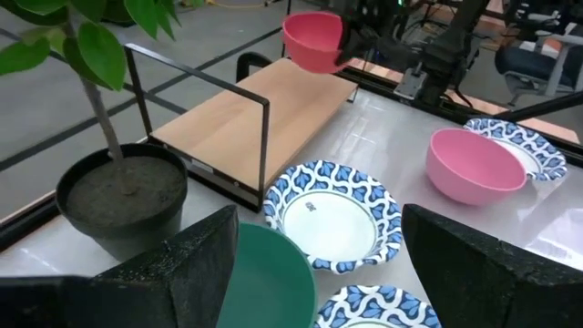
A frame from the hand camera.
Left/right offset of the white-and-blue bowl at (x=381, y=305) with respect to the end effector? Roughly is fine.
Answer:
8 cm right, more or less.
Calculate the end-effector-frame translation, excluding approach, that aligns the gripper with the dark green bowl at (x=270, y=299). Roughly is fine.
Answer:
Move the gripper 4 cm left and 18 cm down.
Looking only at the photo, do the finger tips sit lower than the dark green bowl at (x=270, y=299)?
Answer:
No.
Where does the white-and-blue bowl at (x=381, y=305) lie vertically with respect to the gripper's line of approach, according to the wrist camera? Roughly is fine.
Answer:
I'd say 19 cm down.
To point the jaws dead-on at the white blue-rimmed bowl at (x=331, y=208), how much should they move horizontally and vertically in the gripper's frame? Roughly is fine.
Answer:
The sideways and vertical offset from the gripper's axis to the white blue-rimmed bowl at (x=331, y=208) is 4 cm right and 16 cm down.
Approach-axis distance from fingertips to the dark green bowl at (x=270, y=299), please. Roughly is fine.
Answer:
14 cm ahead.
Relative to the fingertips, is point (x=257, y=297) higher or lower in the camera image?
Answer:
Point (x=257, y=297) is lower in the camera image.
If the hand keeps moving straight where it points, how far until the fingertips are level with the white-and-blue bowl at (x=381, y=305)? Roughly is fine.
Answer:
14 cm in the pointing direction.
